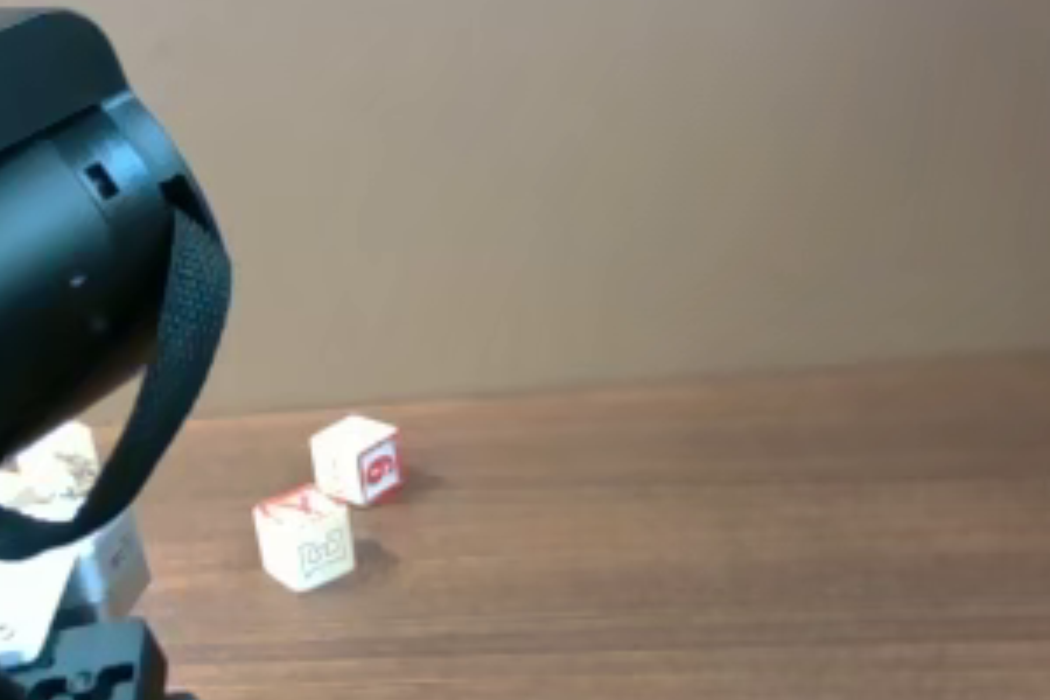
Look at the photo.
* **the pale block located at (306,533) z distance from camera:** 0.465 metres
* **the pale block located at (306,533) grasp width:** 0.037 metres
